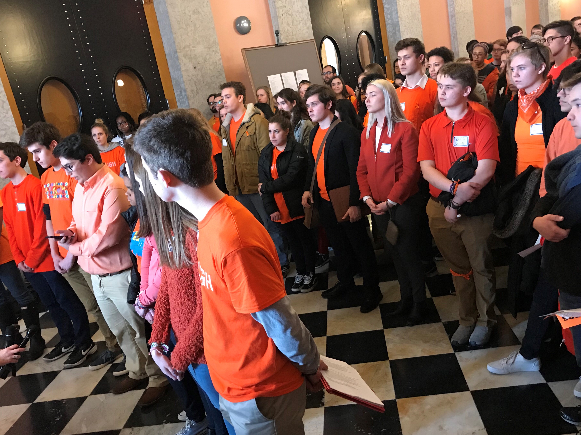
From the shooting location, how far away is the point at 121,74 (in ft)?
20.7

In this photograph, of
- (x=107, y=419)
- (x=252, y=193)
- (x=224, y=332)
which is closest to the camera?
(x=224, y=332)

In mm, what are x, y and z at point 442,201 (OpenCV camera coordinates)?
(815, -88, 2499)

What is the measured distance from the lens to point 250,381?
1306mm

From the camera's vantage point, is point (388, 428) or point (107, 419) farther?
point (107, 419)

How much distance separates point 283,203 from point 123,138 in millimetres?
2885

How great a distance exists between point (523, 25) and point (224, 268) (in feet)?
41.4

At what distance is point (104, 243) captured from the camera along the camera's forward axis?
2.58 m

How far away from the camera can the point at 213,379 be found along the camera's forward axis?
4.75ft

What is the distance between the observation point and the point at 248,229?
1.25 m

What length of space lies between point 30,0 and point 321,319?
16.7 feet

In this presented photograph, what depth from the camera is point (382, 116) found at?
284cm

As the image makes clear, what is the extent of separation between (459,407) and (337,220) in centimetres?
158

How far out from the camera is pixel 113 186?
8.55 ft

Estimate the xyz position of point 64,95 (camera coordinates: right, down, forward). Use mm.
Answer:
(-2811, -1522, 5840)

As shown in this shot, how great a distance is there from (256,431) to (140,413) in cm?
165

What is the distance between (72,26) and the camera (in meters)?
5.83

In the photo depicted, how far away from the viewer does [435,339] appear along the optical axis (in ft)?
9.22

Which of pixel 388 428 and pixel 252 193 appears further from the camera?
pixel 252 193

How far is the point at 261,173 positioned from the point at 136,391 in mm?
1900

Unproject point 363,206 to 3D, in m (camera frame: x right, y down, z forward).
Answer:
(0.50, -0.07, 3.24)

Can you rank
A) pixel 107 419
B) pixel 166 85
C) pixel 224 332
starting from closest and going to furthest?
pixel 224 332, pixel 107 419, pixel 166 85

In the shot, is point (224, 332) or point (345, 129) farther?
point (345, 129)
